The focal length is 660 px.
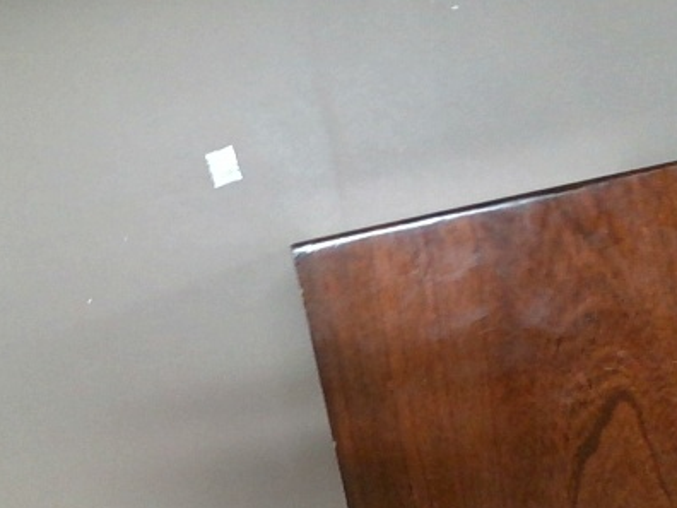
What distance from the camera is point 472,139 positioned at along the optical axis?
22.06 inches

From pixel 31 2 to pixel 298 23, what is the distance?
226 mm

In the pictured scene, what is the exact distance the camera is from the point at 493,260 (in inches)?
14.06

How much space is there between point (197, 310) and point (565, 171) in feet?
1.073

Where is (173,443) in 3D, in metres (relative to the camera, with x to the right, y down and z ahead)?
(-0.147, 0.169, 0.571)

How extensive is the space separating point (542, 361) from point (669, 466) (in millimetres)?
90

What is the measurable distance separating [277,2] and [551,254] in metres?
0.328

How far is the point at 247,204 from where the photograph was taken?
1.843ft

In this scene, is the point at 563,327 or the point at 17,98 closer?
the point at 563,327

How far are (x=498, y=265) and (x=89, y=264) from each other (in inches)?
14.36

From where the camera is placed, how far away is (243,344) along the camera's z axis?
1.860ft

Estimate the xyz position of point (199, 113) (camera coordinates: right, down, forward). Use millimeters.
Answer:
(-117, -117, 558)

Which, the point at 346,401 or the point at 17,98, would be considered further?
the point at 17,98

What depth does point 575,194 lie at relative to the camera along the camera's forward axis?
356 mm

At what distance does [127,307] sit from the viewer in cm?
56.6

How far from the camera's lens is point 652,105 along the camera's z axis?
0.560 m

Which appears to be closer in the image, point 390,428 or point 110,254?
point 390,428

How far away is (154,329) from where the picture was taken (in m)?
0.566

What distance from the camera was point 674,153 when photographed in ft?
1.843

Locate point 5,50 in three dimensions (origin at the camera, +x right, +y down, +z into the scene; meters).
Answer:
(-0.283, -0.173, 0.556)

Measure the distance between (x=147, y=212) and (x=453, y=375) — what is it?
0.320 metres
